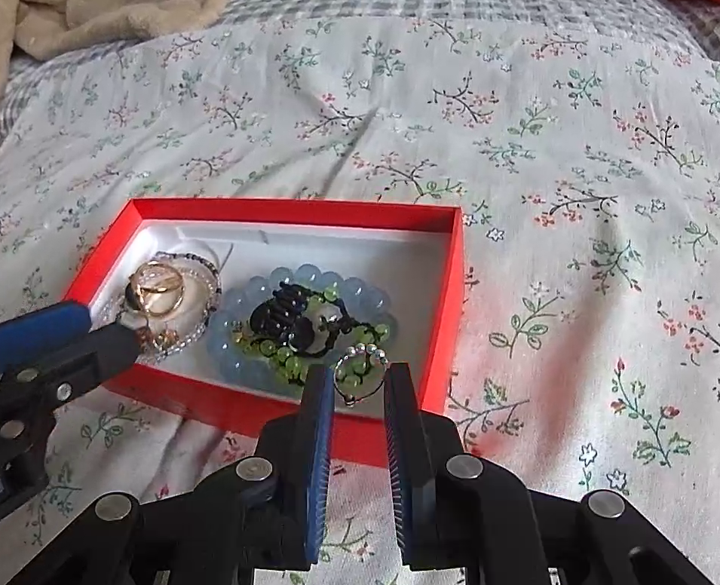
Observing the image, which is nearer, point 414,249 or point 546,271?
point 414,249

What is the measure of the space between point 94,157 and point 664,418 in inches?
19.30

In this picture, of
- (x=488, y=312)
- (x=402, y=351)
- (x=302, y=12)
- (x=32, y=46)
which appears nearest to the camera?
(x=402, y=351)

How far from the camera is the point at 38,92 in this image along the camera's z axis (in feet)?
1.751

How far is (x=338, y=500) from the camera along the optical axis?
0.169 metres

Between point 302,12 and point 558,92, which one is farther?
point 302,12

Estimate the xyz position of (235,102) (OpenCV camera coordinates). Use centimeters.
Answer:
(-12.2, -18.4, 41.3)

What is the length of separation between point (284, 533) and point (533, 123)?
34.7 centimetres

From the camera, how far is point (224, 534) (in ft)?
0.209

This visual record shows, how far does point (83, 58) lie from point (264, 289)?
593 millimetres

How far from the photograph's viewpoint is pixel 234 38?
0.418 meters

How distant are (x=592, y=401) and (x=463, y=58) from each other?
0.302 metres

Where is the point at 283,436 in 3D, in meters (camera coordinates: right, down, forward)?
(-0.016, 0.030, 0.091)

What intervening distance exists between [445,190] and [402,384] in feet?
0.604

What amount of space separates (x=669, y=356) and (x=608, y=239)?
0.243 ft

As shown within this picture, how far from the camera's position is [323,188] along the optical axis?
0.955ft

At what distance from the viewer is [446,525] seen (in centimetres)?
7.1

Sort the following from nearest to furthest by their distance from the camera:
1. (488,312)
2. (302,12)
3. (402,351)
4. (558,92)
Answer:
1. (402,351)
2. (488,312)
3. (558,92)
4. (302,12)

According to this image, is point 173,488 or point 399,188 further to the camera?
point 399,188

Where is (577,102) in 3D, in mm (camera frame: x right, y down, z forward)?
(176, -150, 320)

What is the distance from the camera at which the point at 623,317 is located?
19.4 cm

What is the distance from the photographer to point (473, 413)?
187 millimetres

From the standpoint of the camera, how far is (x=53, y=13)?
2.308 ft
